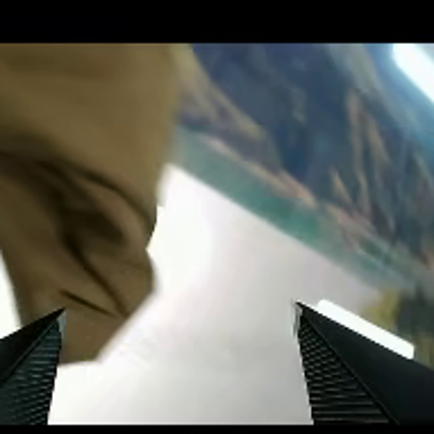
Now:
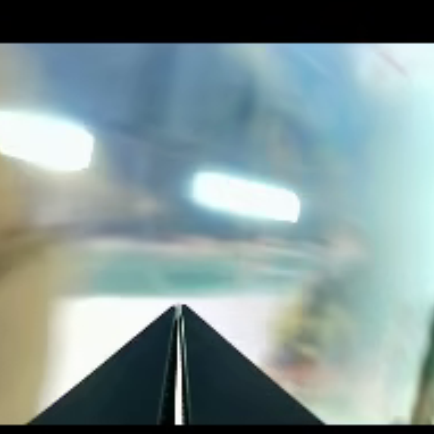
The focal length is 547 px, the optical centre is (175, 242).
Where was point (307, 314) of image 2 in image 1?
[397, 314]
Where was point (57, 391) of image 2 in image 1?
[159, 236]
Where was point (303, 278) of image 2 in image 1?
[398, 273]
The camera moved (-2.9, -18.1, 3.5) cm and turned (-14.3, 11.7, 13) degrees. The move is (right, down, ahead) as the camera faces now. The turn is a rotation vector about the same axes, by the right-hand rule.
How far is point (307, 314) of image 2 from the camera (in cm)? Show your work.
Match in image 1: (397, 314)
Lens distortion: small
Corrected for the turn = (397, 314) rotated by (14.3, -11.7, -13) degrees = (272, 140)
Parallax in y = 140 - 314 = -174 px
Pixels from centre = 140 - 242 = -102 px
Depth = (focal length * move down - pixels from centre * move ahead) / parallax = (547 * (-18.1) - (-102) * 3.5) / (-174) = (-9900.7 - (-357)) / (-174) = -9543.7 / (-174) = 54.8 cm
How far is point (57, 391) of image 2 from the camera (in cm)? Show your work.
Match in image 1: (159, 236)
Lens distortion: small
Corrected for the turn = (159, 236) rotated by (14.3, -11.7, -13) degrees = (26, 112)
Parallax in y = 112 - 391 = -279 px
Pixels from centre = 112 - 242 = -130 px
Depth = (focal length * move down - pixels from centre * move ahead) / parallax = (547 * (-18.1) - (-130) * 3.5) / (-279) = (-9900.7 - (-455)) / (-279) = -9445.7 / (-279) = 33.9 cm
